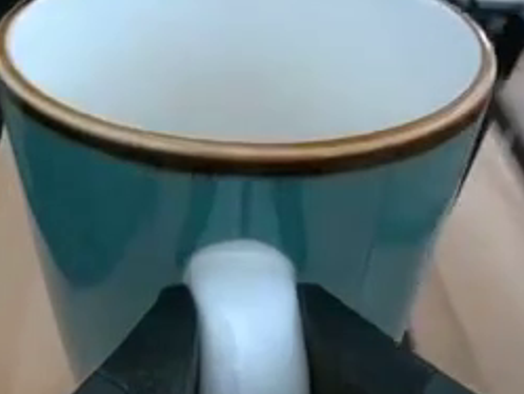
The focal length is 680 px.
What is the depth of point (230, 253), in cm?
10.1
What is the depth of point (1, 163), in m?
0.44
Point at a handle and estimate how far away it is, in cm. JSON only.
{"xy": [240, 272], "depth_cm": 9.6}
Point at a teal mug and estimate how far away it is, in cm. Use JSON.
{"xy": [249, 91], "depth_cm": 15.1}
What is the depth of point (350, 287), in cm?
11.9
